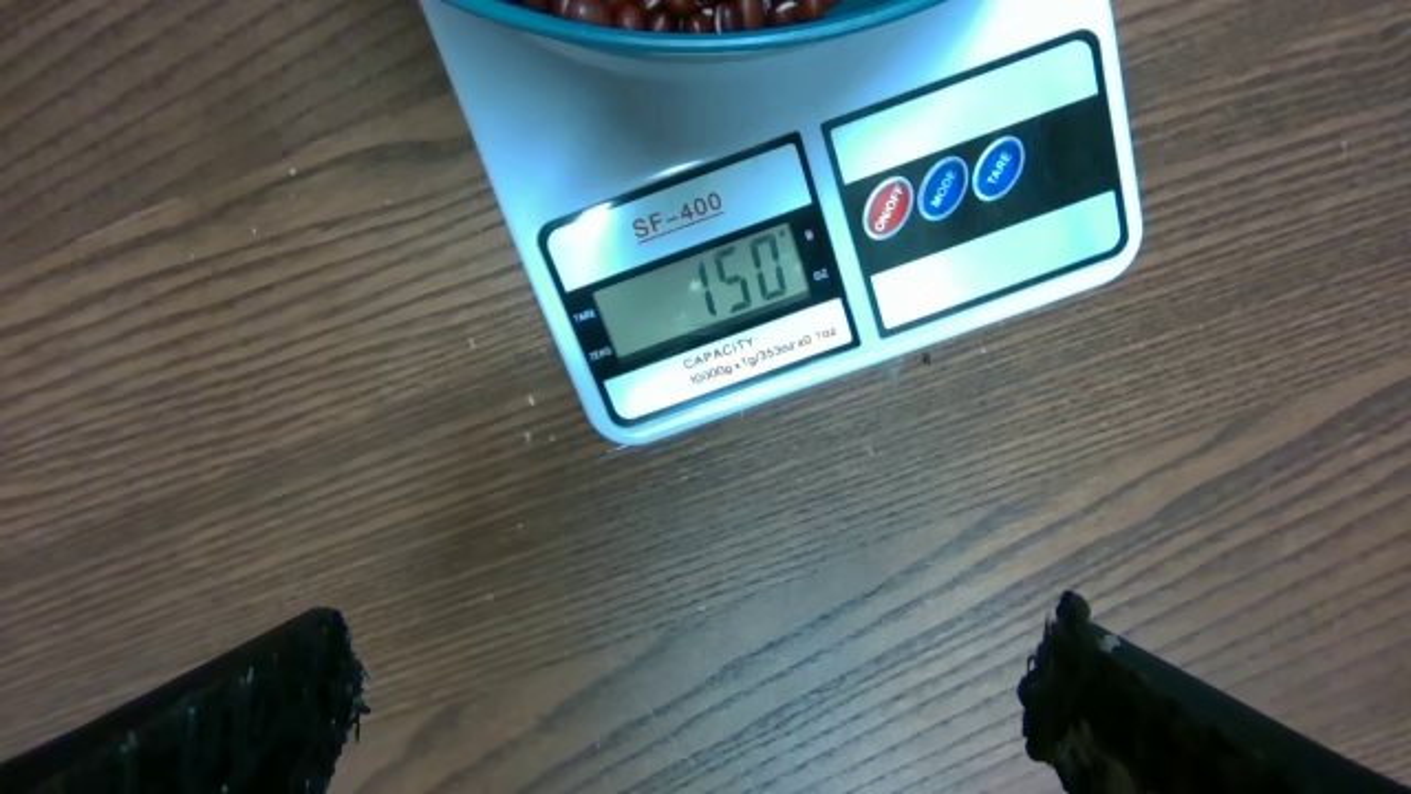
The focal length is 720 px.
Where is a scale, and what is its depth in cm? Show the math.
Pixel: (790, 210)
Edges: (508, 221), (1140, 221)
Apparent size = 1140 - 508 = 632 px
Real size ~ 16.0 cm
Distance from the camera = focal length * real size / apparent size = 720 * 16.0 / 632 = 18.2 cm
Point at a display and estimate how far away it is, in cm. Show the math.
Pixel: (737, 279)
Edges: (606, 326), (799, 257)
Apparent size = sqrt((799 - 606)**2 + (326 - 257)**2) = 205 px
Real size ~ 5.2 cm
Distance from the camera = focal length * real size / apparent size = 720 * 5.2 / 205 = 18.3 cm
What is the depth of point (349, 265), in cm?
19.6
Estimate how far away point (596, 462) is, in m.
0.208
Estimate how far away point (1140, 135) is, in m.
0.194
